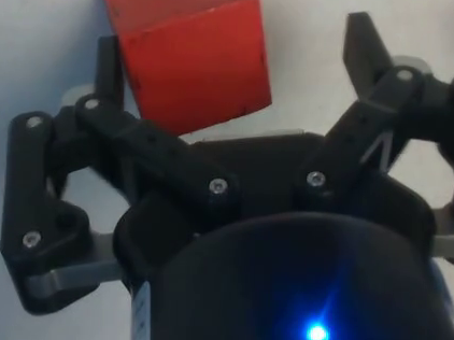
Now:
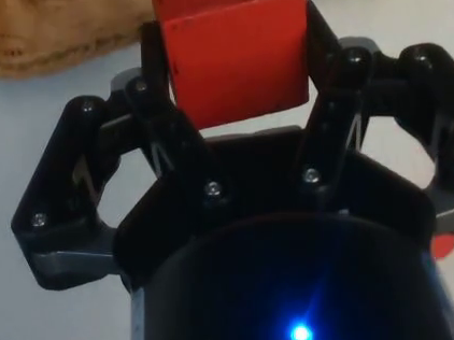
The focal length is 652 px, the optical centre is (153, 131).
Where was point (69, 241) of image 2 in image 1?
moved
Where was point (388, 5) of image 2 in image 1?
out of view
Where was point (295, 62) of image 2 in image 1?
moved
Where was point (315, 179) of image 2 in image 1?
moved
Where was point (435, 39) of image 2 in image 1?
out of view
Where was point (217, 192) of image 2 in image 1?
moved
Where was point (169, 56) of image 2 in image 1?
moved
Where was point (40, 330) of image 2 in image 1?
out of view
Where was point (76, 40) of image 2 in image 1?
out of view
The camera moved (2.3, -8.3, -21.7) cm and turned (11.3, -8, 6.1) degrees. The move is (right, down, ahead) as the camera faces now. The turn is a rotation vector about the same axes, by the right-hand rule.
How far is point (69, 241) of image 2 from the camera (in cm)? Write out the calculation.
In image 1: it moved, so can't triangulate
Depth by eye ≈ 15.4 cm
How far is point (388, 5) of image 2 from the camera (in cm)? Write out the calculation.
In image 1: out of view, so can't triangulate
Depth by eye ≈ 43.8 cm
